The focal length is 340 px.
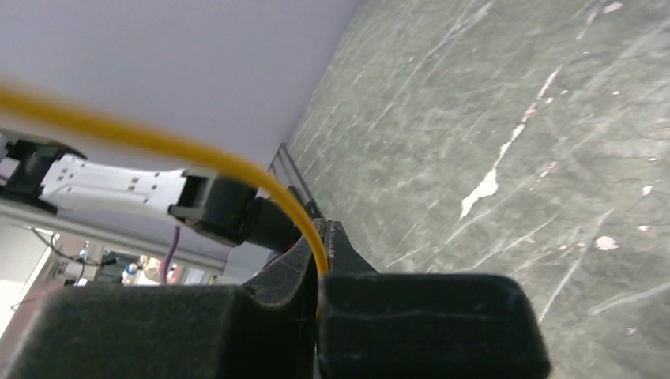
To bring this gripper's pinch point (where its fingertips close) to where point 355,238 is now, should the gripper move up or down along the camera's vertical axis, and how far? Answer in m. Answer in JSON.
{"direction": "down", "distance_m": 0.032}

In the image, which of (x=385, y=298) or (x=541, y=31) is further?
(x=541, y=31)

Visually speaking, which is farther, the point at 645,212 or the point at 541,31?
the point at 541,31

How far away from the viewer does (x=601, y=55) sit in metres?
0.193

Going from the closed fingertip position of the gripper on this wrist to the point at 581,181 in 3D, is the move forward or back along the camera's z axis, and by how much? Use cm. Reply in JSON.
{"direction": "forward", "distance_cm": 2.7}

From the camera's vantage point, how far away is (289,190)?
0.542m

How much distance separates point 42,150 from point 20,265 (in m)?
1.878

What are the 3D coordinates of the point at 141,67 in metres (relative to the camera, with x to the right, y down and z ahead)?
(-0.350, -0.211, 0.597)

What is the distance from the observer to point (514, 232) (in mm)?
199

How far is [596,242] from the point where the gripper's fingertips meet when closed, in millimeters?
127

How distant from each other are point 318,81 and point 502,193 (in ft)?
1.766

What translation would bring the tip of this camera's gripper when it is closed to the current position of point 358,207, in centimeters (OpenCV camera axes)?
(2.4, 0.2, 21.5)

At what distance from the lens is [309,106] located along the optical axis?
0.664 metres

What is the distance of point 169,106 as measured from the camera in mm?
633

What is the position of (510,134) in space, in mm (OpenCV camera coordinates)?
(113, -35, 227)

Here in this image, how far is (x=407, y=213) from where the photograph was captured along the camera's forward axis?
0.290 meters

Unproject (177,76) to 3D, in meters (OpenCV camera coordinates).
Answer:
(-0.297, -0.201, 0.619)

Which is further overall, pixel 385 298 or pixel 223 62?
pixel 223 62

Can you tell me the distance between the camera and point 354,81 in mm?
510

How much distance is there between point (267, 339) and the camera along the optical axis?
4.5 centimetres

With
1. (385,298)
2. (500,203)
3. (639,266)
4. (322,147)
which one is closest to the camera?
(385,298)

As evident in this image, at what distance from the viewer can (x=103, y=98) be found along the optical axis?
59.8 centimetres

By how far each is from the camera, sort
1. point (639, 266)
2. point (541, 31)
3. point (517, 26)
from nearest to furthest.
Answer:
point (639, 266) < point (541, 31) < point (517, 26)

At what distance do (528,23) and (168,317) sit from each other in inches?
11.82

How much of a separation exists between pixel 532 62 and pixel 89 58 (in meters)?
0.662

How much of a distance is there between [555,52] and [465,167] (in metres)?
0.093
